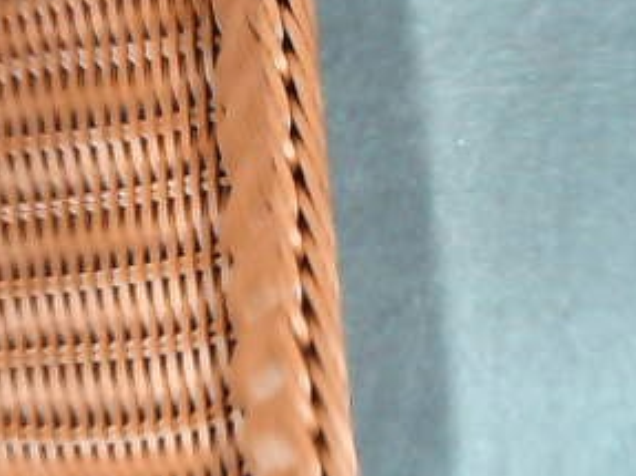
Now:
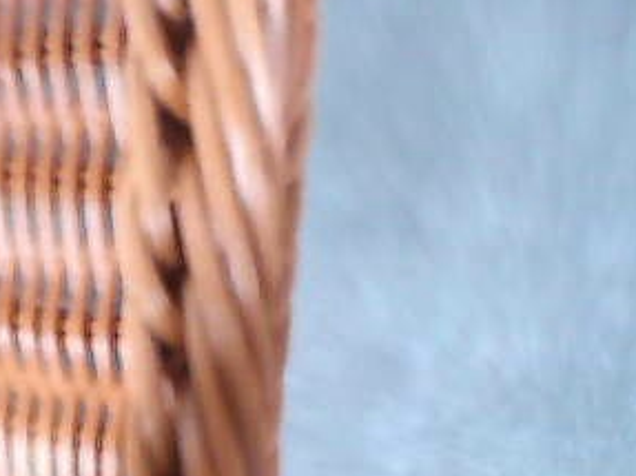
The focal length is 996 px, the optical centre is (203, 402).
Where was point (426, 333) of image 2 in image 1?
hidden
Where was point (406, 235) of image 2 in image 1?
hidden
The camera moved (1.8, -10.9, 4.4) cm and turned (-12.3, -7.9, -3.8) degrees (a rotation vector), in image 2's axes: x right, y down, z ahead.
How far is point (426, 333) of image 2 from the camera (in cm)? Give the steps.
In image 1: hidden, so can't triangulate
Depth by eye ≈ 22.7 cm
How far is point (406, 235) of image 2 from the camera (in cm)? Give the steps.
In image 1: hidden, so can't triangulate
Depth by eye ≈ 22.4 cm
